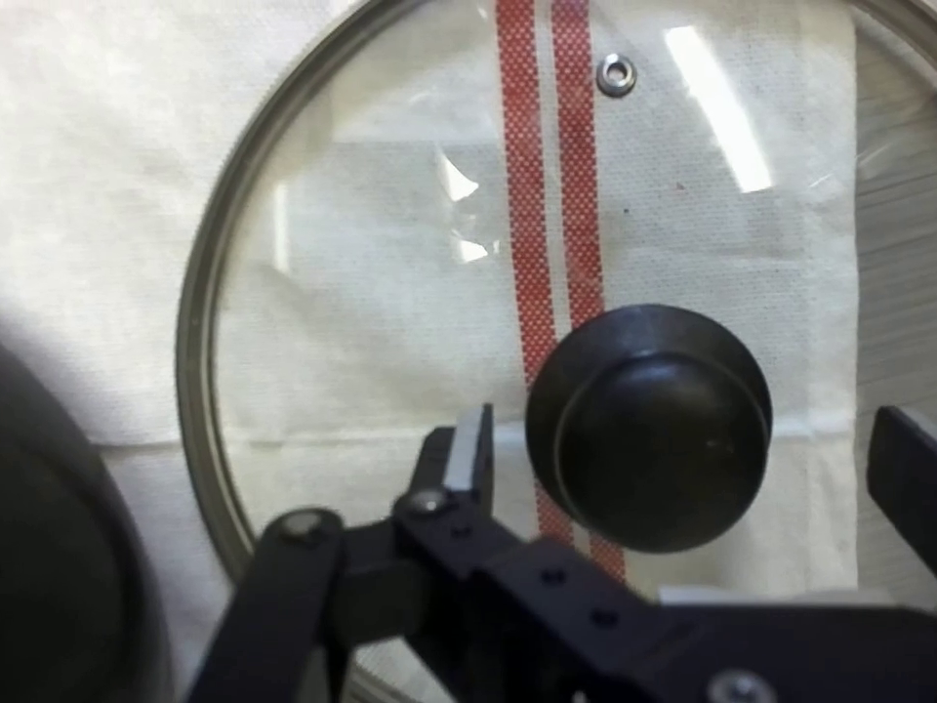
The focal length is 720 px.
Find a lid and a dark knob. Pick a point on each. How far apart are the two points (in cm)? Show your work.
Lid: at (524, 164), depth ~ 19.2 cm
Dark knob: at (649, 416), depth ~ 14.7 cm
Offset across the image ~ 6.9 cm
Depth offset = 19.2 - 14.7 = 4.5 cm
Total distance = sqrt(offset across the image**2 + depth offset**2) = sqrt(6.9**2 + 4.5**2) = 8.2 cm
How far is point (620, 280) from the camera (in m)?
0.20
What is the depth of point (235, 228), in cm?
19.6
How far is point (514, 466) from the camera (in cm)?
20.9
